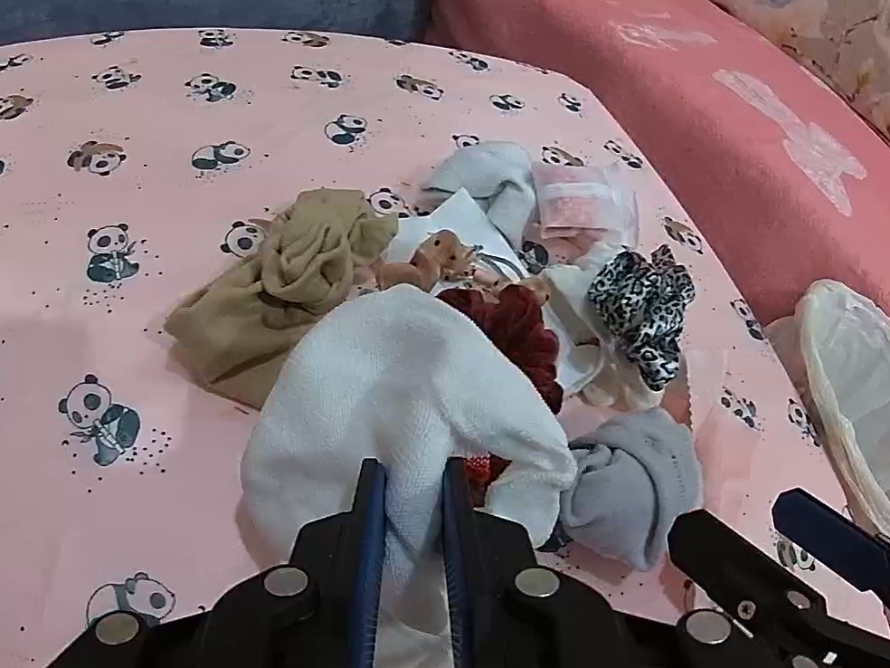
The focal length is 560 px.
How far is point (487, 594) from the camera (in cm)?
7.6
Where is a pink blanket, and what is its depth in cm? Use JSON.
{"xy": [789, 184], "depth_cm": 42.7}
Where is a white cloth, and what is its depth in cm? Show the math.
Pixel: (497, 176)
Edges: (442, 162), (535, 204)
Apparent size = √((535 - 442)² + (204 - 162)²) = 102 px
Real size ≈ 5.2 cm
Distance = focal length · real size / apparent size = 560 · 5.2 / 102 = 28.5 cm
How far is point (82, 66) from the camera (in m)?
0.298
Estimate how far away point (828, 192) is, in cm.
42.9
